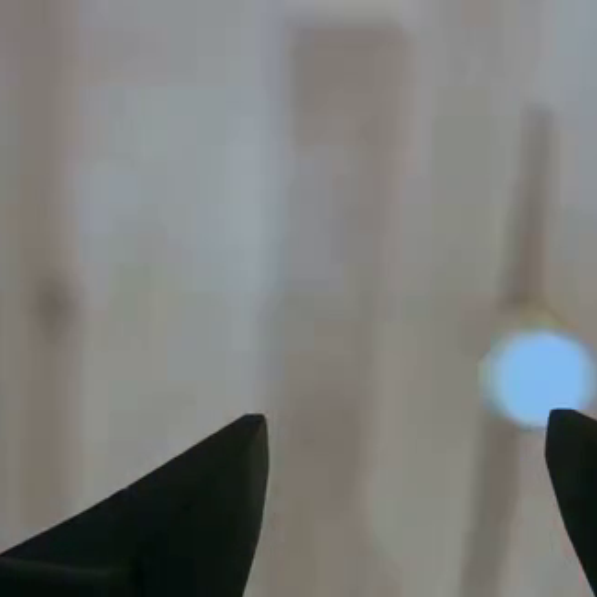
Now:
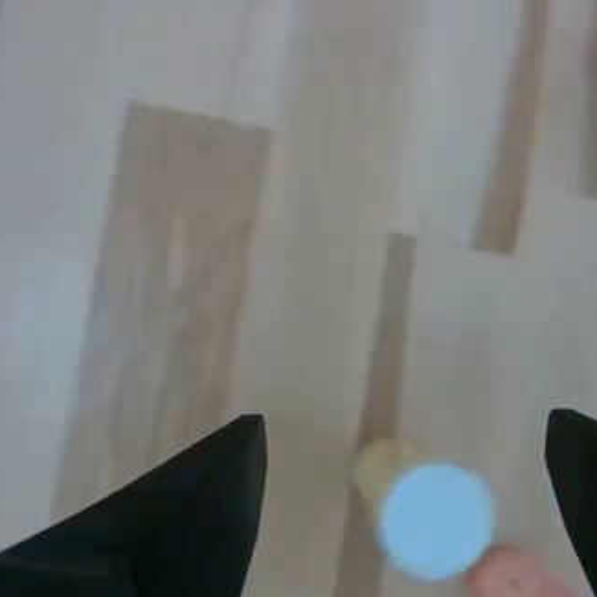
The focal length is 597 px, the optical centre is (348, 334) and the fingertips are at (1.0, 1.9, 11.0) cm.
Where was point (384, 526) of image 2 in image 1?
[502, 382]
